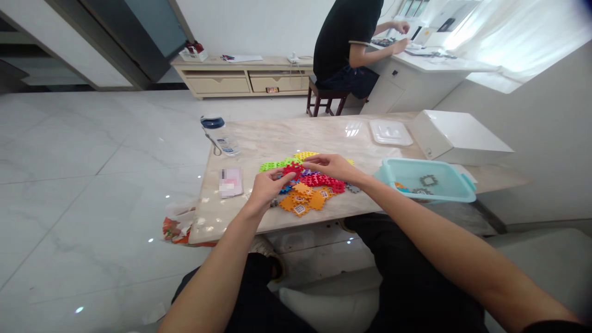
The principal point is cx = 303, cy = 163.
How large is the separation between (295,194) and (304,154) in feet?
0.759

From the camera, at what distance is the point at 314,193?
50.6 cm

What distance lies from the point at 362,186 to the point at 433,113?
0.749m

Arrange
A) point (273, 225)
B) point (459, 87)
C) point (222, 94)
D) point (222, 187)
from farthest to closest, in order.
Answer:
point (222, 94) > point (459, 87) > point (222, 187) > point (273, 225)

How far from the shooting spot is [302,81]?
162.2 cm

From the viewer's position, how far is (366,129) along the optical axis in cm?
80.0

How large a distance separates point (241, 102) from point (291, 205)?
175.1cm

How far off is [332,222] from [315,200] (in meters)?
0.508

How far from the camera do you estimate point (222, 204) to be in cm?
46.8

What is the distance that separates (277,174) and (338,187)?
24.8cm

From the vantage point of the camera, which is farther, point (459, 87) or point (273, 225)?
point (459, 87)

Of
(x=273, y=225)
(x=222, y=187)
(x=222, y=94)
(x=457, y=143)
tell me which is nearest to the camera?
(x=273, y=225)

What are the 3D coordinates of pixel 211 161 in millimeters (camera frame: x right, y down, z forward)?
(-369, -11, 587)

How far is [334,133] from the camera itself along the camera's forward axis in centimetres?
76.2

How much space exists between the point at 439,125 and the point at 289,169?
2.408 feet

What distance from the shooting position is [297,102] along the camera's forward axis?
5.519 ft

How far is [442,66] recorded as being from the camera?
78.9 cm

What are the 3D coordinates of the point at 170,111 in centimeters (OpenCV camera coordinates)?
(-140.1, -73.9, 154.2)

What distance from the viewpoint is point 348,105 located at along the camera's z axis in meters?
1.512

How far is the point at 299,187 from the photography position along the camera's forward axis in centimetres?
50.2

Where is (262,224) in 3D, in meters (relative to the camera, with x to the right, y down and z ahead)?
(-0.123, 0.241, 0.437)

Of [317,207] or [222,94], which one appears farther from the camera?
[222,94]

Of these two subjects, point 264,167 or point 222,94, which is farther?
point 222,94
